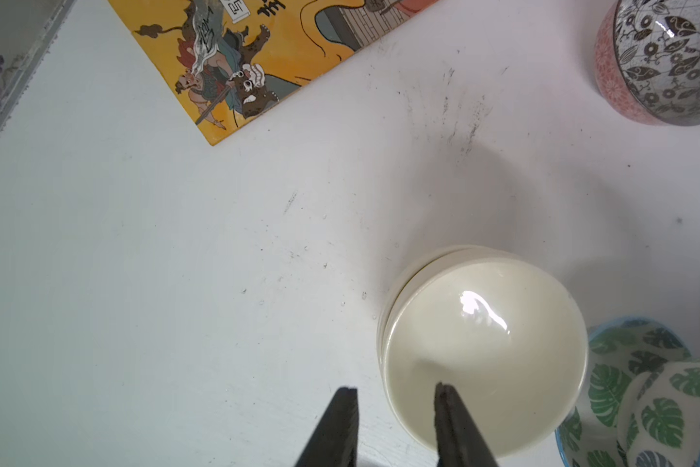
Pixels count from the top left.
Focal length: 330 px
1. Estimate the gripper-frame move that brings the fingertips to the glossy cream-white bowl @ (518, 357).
3.0 inches to the right, then 3.2 inches down, then 3.4 inches forward.
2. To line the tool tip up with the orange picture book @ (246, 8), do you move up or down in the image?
Up.
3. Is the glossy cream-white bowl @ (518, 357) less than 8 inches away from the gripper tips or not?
Yep.
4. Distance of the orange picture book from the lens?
9.3 inches.
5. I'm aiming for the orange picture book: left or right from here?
Left.
